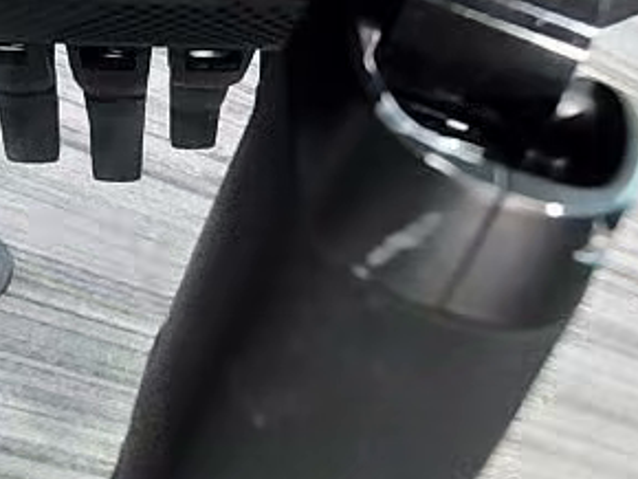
From the look of it, the spot at pixel column 271, row 370 is 0.08 meters from the camera.
From the look of it, the spot at pixel column 621, row 433 is 0.84 meters from the camera.
From the look of it, the spot at pixel column 557, row 282 is 0.08 meters from the camera.
From the look of it, the spot at pixel column 359, row 444 is 0.09 meters from the camera.
